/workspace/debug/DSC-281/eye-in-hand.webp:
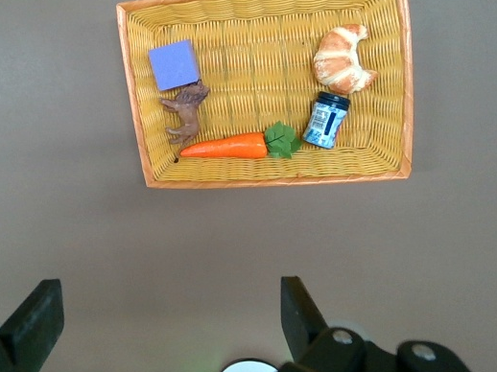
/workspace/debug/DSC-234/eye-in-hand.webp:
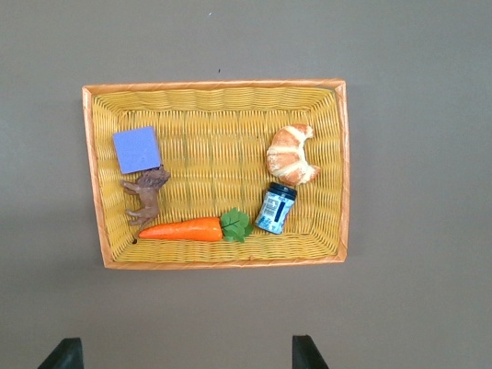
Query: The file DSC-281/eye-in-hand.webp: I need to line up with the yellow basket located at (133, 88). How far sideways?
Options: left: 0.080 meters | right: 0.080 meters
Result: left: 0.080 meters
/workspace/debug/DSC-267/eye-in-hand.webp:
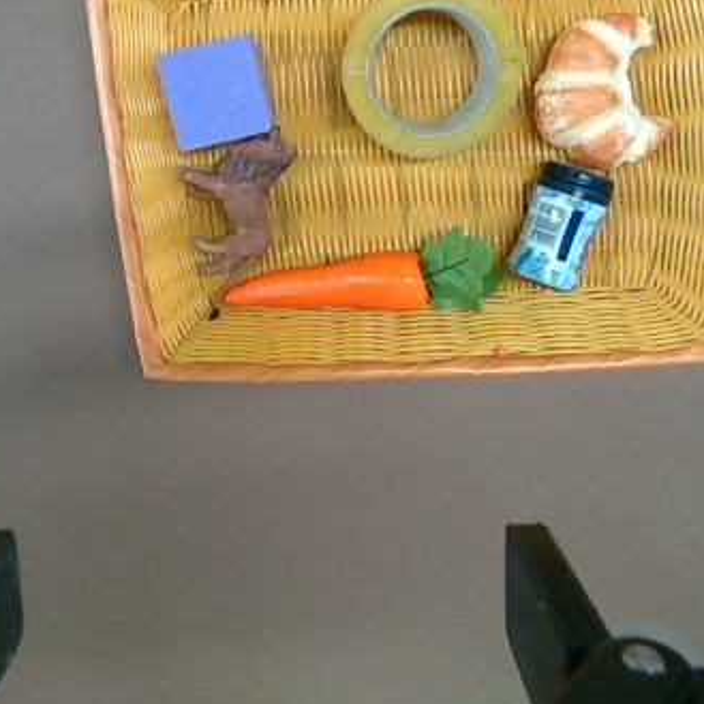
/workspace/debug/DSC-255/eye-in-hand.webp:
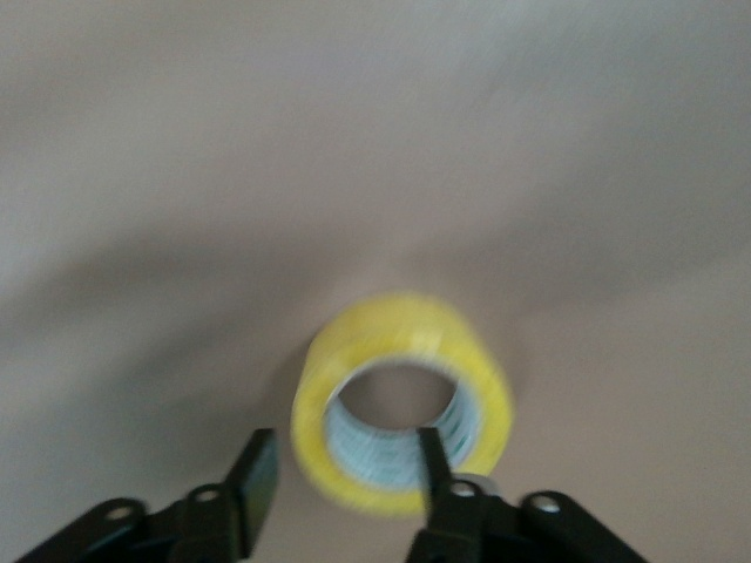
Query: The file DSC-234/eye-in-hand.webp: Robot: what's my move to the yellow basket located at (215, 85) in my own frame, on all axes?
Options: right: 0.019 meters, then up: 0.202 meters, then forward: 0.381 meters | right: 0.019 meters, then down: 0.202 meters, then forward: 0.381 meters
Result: right: 0.019 meters, then up: 0.202 meters, then forward: 0.381 meters
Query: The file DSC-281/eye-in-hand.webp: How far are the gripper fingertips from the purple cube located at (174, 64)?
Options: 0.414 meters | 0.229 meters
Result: 0.414 meters
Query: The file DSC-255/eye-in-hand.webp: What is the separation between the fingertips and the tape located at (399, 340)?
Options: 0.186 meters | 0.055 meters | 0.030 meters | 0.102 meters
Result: 0.055 meters
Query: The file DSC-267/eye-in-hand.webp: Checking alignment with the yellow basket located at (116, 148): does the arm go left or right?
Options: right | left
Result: left
